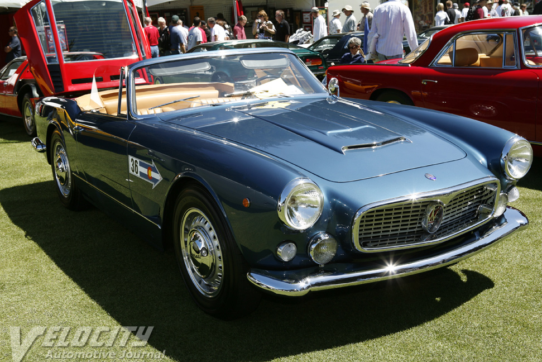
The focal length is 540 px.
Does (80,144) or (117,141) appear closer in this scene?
(117,141)

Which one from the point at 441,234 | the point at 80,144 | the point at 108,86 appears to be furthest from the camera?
the point at 108,86

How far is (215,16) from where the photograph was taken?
20.2m

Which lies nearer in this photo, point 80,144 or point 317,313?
point 317,313

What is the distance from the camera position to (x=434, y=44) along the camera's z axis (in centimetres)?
592

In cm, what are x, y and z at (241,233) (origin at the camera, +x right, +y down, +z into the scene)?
(-14, 24, 251)

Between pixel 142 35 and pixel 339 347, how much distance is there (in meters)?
7.26

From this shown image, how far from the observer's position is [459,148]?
10.1 ft

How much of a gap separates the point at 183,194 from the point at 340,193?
0.86m

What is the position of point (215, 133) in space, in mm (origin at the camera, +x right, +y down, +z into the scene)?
(-311, -269, 3059)

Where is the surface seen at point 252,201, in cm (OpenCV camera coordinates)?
(-9, 9, 244)

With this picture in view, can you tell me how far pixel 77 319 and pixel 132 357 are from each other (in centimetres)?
52

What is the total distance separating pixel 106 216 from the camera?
15.4 feet

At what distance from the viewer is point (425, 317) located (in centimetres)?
281

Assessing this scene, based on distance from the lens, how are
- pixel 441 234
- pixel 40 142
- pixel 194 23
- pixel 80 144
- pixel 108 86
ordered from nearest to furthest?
pixel 441 234 < pixel 80 144 < pixel 40 142 < pixel 108 86 < pixel 194 23

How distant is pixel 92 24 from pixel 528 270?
23.6 ft

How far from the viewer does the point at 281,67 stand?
403 centimetres

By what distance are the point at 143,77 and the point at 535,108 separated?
341cm

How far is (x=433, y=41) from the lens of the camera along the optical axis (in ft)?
19.5

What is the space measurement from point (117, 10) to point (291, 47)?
4.24m

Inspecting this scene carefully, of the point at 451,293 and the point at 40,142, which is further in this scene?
the point at 40,142

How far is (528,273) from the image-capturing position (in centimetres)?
323

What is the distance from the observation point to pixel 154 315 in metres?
2.97
